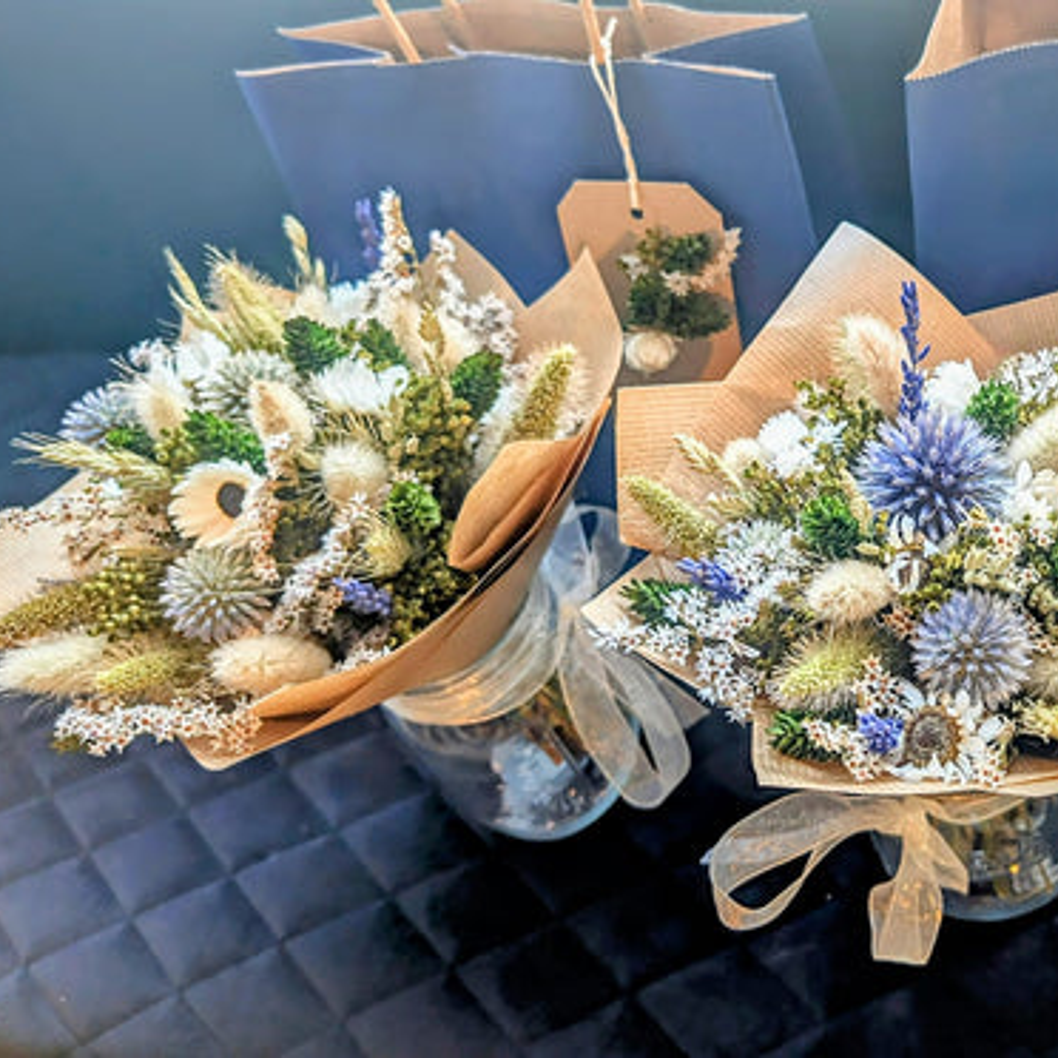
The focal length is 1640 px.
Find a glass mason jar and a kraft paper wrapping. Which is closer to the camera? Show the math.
Glass mason jar: pixel (507, 735), depth ≈ 64.9 cm
Kraft paper wrapping: pixel (985, 345), depth ≈ 55.3 cm
Depths: 55.3 < 64.9
Answer: kraft paper wrapping
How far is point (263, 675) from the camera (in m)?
0.505
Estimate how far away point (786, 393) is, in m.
0.548
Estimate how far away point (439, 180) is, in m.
0.649
